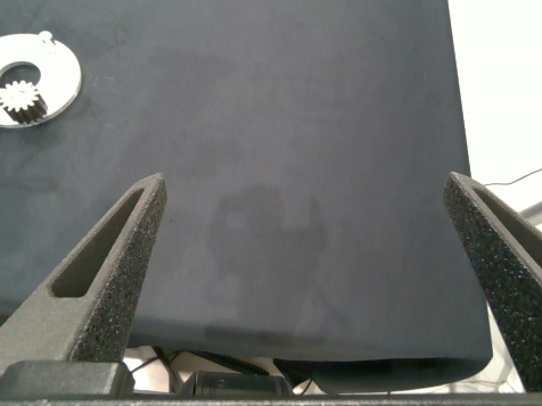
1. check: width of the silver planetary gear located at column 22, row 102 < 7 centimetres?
Yes
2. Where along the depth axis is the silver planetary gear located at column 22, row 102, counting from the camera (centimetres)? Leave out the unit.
39.8
